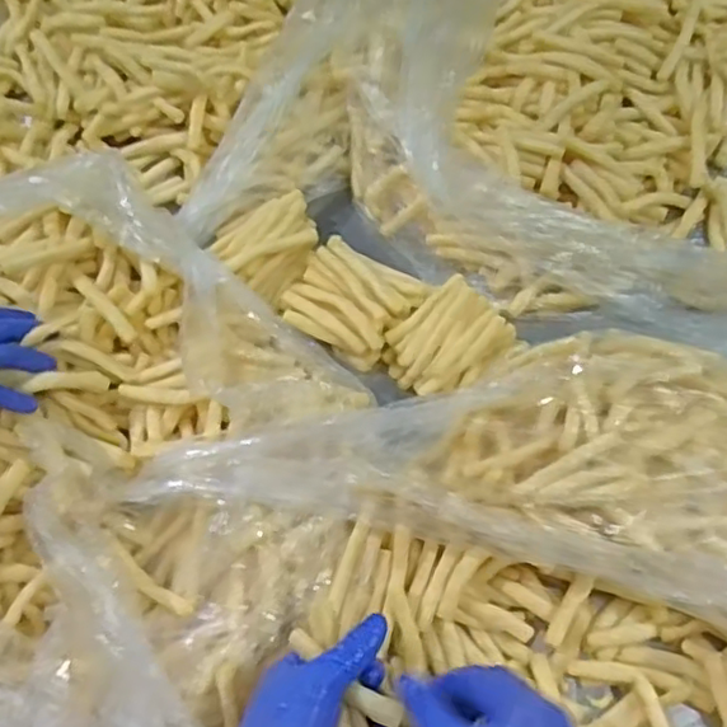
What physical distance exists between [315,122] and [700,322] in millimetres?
430

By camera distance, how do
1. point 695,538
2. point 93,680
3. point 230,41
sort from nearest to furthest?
point 93,680
point 695,538
point 230,41

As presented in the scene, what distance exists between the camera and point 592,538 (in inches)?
22.10

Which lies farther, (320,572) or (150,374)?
(150,374)

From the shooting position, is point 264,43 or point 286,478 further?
point 264,43

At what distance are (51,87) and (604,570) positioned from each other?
735mm

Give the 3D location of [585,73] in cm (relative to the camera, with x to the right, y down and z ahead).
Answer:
(22.9, -30.0, 78.3)

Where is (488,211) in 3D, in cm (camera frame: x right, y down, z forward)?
(11.3, -13.8, 68.7)

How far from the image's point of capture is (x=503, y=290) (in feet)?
2.386

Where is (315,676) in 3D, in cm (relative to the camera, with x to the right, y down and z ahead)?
(-3.0, 19.7, 47.6)

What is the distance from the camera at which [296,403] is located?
0.610m

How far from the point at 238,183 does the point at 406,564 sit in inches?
15.43

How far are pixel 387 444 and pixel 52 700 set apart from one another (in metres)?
0.299

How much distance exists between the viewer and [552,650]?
58.1 centimetres

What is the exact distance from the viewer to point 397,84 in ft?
2.589

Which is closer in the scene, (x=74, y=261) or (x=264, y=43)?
(x=74, y=261)

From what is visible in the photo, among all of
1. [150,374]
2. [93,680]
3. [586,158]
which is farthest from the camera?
[586,158]

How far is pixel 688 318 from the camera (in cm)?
71.8

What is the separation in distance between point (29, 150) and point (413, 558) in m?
0.570

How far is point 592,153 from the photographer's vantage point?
2.432 ft

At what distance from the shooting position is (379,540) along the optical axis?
600 mm

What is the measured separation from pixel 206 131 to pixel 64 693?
54.1 centimetres

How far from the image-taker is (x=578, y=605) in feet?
1.922
